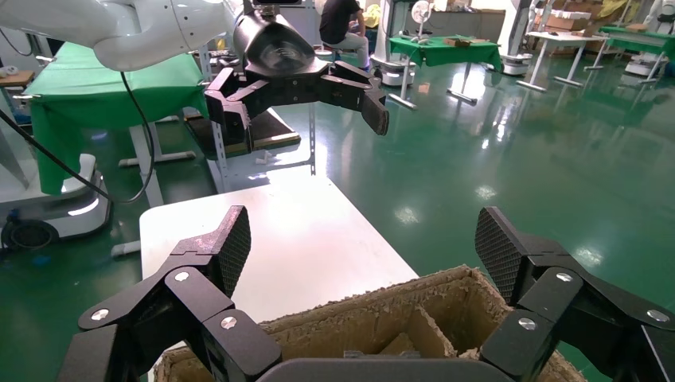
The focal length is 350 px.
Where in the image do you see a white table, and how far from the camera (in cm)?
(278, 231), 97.3 cm

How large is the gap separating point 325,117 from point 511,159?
1.898m

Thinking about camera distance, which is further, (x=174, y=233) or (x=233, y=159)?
(x=233, y=159)

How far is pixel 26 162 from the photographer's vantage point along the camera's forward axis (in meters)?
1.766

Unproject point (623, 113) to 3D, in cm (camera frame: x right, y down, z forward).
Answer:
(333.5, -97.1, 404.4)

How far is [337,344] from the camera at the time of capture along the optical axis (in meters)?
0.449

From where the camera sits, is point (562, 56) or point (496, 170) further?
point (562, 56)

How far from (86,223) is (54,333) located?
0.586 metres

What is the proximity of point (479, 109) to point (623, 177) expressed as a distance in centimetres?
162.2

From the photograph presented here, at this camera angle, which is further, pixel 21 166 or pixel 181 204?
pixel 21 166

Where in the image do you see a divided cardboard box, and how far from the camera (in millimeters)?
[358,318], 442 millimeters

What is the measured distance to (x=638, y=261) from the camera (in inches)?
75.34

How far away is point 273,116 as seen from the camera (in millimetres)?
2280

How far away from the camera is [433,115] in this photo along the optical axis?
12.410ft

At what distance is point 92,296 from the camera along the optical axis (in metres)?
1.517

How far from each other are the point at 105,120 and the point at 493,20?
8.125 m

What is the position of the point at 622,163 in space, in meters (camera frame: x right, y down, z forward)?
(2.415, -0.276, 2.937)

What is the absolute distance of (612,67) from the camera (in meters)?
6.092

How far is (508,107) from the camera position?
4.090 meters
